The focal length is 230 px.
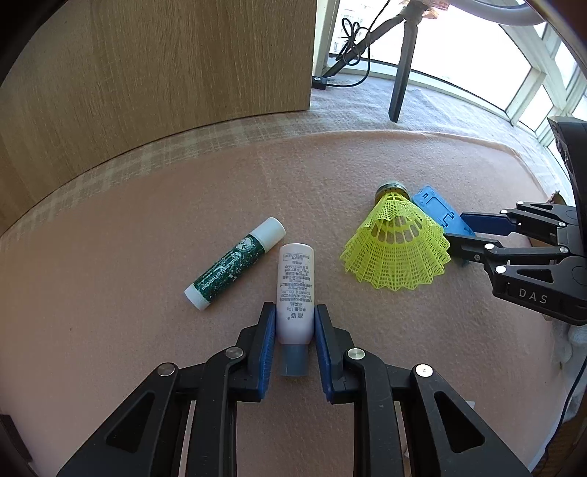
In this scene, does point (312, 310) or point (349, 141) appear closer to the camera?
point (312, 310)

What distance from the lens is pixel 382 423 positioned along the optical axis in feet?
0.146

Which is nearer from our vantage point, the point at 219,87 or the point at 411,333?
the point at 411,333

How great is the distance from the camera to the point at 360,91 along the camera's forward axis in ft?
0.872

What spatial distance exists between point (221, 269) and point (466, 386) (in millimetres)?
197

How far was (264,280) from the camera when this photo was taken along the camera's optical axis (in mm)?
135

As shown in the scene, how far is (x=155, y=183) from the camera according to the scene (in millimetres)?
160

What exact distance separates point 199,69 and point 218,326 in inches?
8.47

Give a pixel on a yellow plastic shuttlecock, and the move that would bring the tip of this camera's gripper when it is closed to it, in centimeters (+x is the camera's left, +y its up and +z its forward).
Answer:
(396, 242), offset (-7.2, 4.0, 1.8)

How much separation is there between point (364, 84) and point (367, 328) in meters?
0.359

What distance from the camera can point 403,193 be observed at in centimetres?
14.5

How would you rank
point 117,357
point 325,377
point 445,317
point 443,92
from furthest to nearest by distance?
point 443,92
point 445,317
point 117,357
point 325,377

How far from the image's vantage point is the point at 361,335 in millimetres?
126

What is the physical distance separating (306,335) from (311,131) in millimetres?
187

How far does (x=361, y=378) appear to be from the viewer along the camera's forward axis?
0.067m

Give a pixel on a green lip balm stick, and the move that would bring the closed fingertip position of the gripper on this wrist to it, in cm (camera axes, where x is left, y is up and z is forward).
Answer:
(234, 264), offset (3.3, 2.7, -0.8)

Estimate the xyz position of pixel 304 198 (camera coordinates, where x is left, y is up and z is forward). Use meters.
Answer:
(-0.007, 0.038, 0.164)

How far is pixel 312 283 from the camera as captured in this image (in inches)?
4.80

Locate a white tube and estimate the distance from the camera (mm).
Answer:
(295, 279), 117 mm

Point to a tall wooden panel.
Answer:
(165,73)

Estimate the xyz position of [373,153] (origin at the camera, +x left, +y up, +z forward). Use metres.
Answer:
(-0.077, 0.095, 0.197)

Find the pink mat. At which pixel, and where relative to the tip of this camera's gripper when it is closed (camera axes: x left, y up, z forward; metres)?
(147, 206), offset (0.118, 0.070, 0.020)
